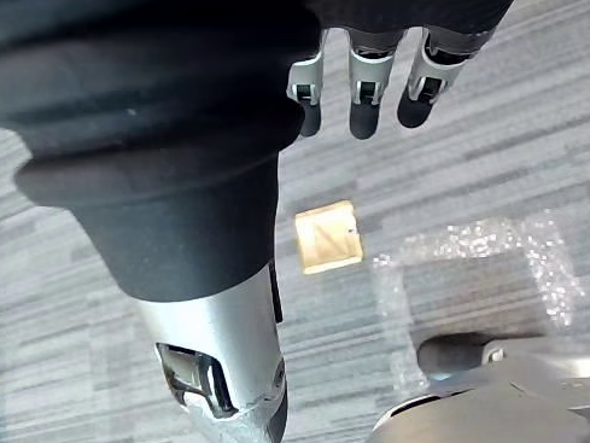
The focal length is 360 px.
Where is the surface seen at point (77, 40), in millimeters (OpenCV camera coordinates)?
(-25, -21, 43)

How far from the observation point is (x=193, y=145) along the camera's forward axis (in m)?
0.05

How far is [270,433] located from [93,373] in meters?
0.83

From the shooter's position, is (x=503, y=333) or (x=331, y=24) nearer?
(x=331, y=24)

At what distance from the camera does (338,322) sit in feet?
2.02

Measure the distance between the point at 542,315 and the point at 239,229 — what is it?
23.83 inches

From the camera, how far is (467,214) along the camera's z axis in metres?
0.58

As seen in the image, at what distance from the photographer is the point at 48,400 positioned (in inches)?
31.05

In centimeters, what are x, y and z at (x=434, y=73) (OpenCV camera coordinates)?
(5.6, -6.0, 14.5)

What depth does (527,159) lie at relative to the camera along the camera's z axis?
57.2cm

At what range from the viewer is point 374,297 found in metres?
0.60

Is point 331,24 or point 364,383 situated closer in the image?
point 331,24

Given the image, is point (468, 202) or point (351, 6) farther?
point (468, 202)

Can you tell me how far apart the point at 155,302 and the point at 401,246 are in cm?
57.9

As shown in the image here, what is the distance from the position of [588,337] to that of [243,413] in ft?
1.99

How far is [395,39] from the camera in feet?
0.44

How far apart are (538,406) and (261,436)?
147 mm

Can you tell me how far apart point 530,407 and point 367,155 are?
53.8 cm

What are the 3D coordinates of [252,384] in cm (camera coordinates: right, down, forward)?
(-0.9, 3.4, 7.7)

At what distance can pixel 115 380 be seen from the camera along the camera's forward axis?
0.74 metres

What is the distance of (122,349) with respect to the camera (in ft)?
2.48
